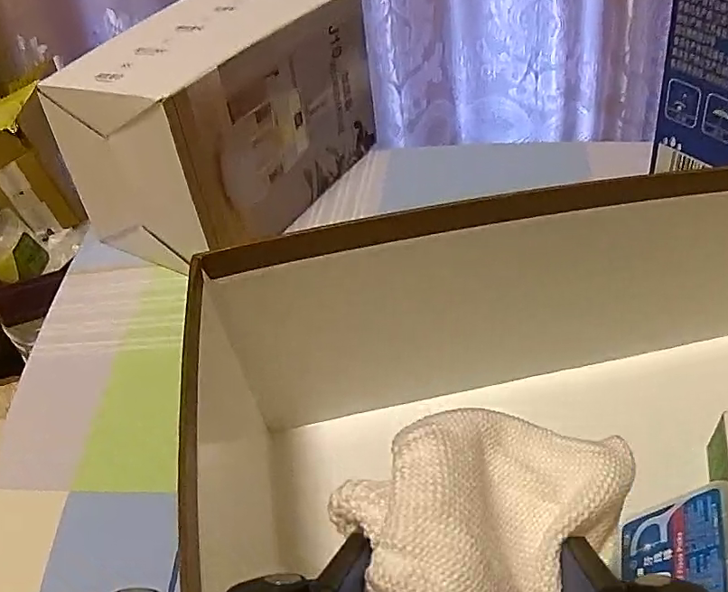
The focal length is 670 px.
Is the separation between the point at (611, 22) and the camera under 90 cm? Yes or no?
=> no
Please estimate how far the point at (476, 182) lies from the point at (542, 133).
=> roughly 104.6 cm
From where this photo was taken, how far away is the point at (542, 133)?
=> roughly 143.0 cm
